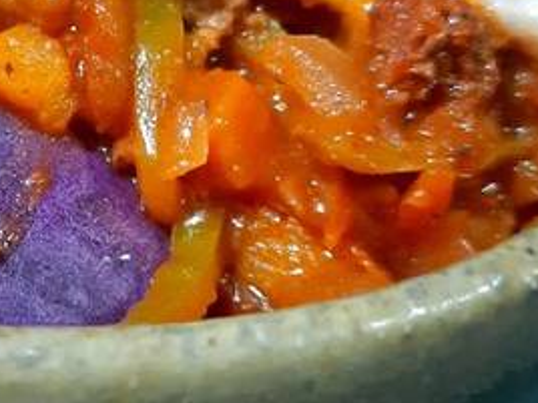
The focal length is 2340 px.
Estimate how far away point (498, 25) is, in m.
0.182
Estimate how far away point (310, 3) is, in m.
0.184
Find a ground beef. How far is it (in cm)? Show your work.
Position in the image: (432, 51)
Edge pixels: (370, 21), (498, 83)
Apparent size = sqrt((498 - 370)**2 + (83 - 21)**2) = 142 px
Real size ~ 1.1 cm
Distance from the camera = focal length * real size / apparent size = 2340 * 1.1 / 142 = 18.1 cm
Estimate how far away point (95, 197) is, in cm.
17.8
